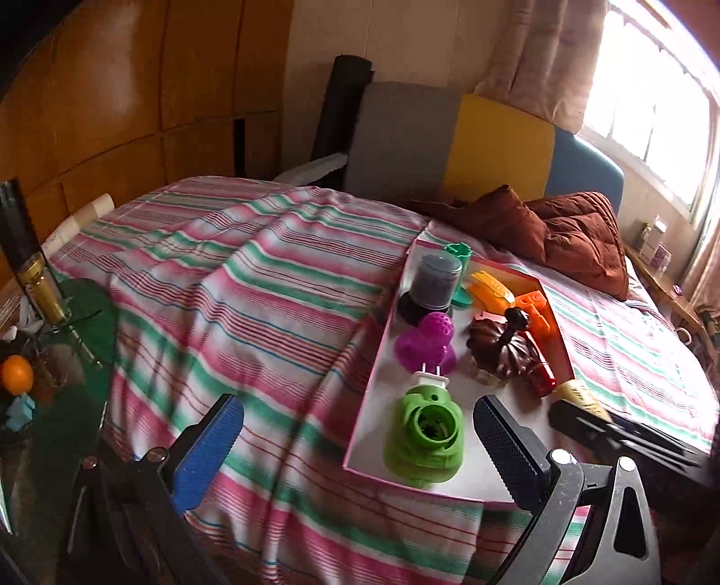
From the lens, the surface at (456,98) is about 728 millimetres away.
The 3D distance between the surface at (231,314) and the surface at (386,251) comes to 221 millimetres.
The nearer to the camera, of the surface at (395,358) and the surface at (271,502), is the surface at (271,502).
